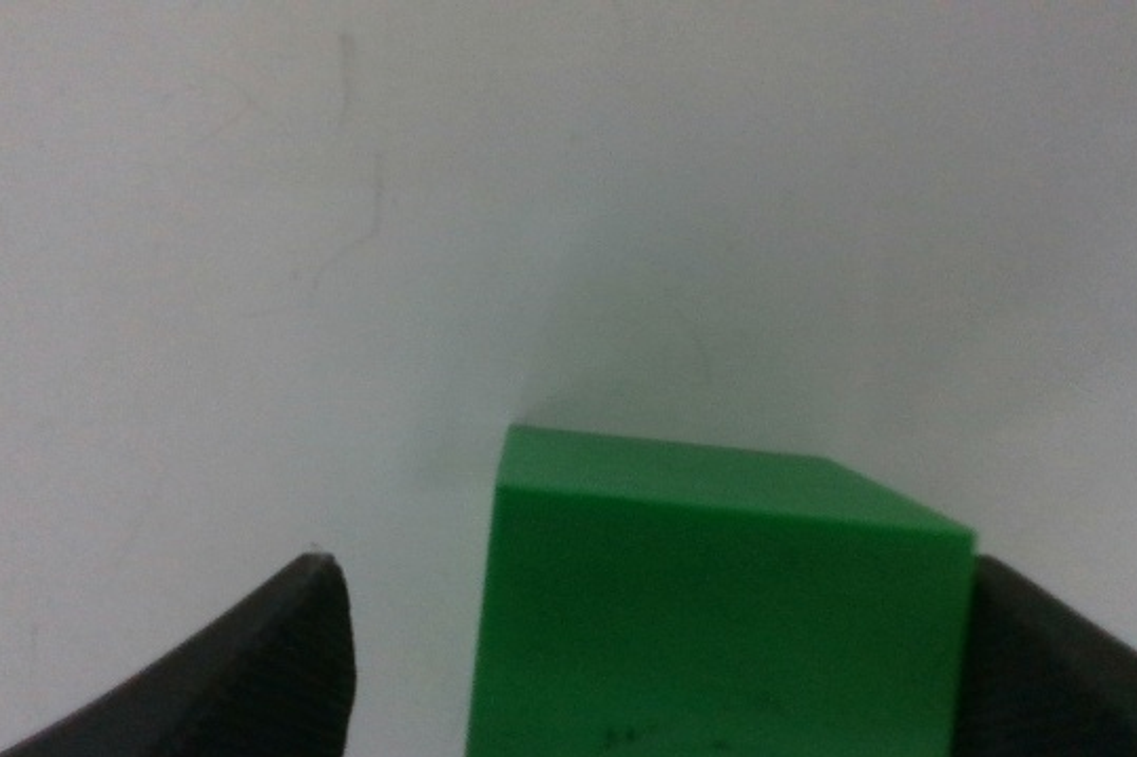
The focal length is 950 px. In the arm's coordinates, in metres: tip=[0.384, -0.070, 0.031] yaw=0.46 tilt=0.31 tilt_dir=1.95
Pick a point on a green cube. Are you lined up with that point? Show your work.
Green cube: pixel (718, 602)
Where the gripper would land: (644, 632)
Gap right in the image ≈ 0.005 m
Gap up in the image ≈ 0.009 m
Image right, in the arm's axes = (cos(yaw), sin(yaw)) = (cos(0.46), sin(0.46)) = (0.896, 0.444)
Image up, in the arm's axes = (-sin(yaw), cos(yaw)) = (-0.444, 0.896)
Move = gap right * image right + gap up * image up = 0.005 * (0.896, 0.444) + 0.009 * (-0.444, 0.896) = (0.000, 0.010) m
Goal = tip + move = (0.384, -0.070) + (0.000, 0.010) = (0.384, -0.060) m
Length of the move = sqrt(0.000^2 + 0.010^2) = 0.010 m
Lined up (within 0.02 m)? 0.010 < 0.02, so yes
